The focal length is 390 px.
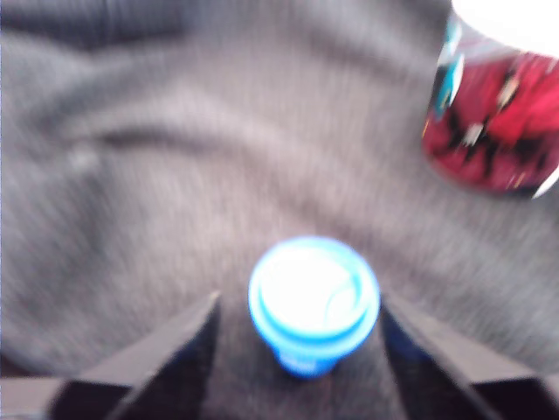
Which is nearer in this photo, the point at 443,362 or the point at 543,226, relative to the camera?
the point at 443,362

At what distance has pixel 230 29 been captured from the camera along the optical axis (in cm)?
29.1

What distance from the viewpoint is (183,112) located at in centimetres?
24.0

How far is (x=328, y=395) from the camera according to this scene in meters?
0.14

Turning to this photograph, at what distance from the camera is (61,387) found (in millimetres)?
57

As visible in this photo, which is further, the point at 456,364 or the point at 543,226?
the point at 543,226

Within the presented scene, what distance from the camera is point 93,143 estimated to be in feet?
0.74

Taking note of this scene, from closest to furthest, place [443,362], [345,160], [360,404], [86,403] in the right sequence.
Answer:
[86,403] → [443,362] → [360,404] → [345,160]

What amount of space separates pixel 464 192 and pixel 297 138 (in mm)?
93

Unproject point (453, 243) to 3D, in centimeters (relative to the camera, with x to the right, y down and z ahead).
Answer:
(7.8, 1.6, 18.2)

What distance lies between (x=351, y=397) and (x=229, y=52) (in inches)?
9.35

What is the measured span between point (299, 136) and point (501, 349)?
0.14 meters

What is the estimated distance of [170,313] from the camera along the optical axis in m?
0.16

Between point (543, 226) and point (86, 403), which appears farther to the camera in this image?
point (543, 226)

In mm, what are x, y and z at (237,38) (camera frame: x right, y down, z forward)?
(-33, -125, 290)

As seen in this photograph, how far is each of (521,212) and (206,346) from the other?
16.4cm

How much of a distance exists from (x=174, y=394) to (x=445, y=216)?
0.15m

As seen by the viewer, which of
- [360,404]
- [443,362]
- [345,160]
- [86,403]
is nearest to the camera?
[86,403]

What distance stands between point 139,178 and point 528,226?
196mm

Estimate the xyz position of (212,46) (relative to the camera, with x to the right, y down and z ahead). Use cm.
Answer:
(-5.0, -11.7, 28.7)

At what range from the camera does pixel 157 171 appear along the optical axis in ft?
0.70

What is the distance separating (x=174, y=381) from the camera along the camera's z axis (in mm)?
94

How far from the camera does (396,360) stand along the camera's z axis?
0.376 ft
